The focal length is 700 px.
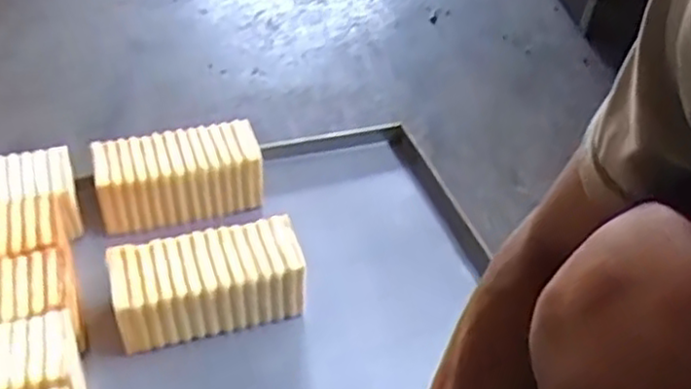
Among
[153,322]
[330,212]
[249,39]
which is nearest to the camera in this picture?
[153,322]

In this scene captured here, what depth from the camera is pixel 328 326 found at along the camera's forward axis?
2.506ft

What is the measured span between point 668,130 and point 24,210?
2.083 feet

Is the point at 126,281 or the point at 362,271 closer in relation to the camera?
the point at 126,281

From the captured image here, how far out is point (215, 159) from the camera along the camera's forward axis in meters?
0.925

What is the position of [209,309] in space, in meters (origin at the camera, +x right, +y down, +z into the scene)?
(-0.135, 0.115, 0.702)

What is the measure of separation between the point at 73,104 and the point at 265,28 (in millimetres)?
353

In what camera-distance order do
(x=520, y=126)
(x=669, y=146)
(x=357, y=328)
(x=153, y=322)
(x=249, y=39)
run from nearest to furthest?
(x=669, y=146), (x=153, y=322), (x=357, y=328), (x=520, y=126), (x=249, y=39)

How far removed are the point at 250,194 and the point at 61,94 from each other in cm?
51.8

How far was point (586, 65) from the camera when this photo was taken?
120.3cm

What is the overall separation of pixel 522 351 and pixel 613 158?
13.5cm

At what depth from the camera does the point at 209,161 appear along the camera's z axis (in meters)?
0.921

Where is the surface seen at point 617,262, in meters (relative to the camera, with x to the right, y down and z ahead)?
(0.119, 0.029, 0.307)

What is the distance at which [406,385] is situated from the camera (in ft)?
2.336

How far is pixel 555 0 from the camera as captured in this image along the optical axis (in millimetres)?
1313

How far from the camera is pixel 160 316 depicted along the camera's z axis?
2.240 ft

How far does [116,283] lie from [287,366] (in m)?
0.200

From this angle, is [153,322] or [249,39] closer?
[153,322]

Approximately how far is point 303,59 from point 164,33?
22.8 cm

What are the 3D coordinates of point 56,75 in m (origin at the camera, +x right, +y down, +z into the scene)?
(-0.493, -0.204, 1.203)

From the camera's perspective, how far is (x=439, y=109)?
105.5 centimetres

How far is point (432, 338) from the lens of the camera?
2.500 ft

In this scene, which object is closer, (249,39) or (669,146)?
(669,146)
